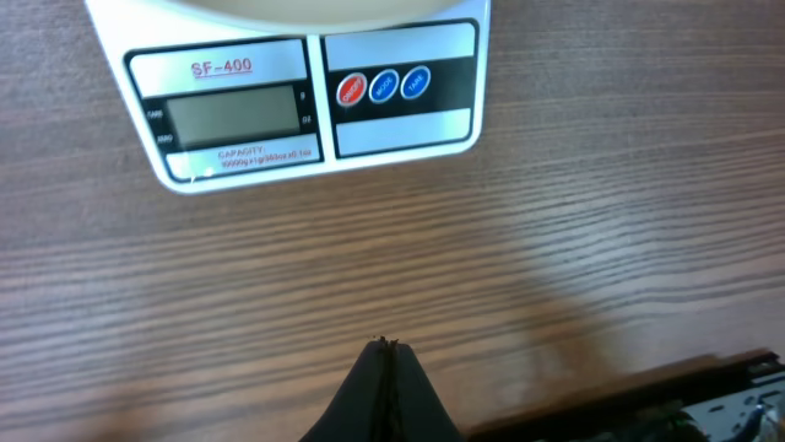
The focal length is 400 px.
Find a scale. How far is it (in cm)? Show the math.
Location: (263, 108)
Edge pixels: (123, 96), (483, 96)
Span in pixels = 483 - 123 = 360 px
Real span: about 15.2 cm
Depth = focal length * real span / span in pixels = 400 * 15.2 / 360 = 16.9 cm
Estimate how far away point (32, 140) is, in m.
0.170
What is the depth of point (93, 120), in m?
0.172
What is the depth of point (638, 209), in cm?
26.2
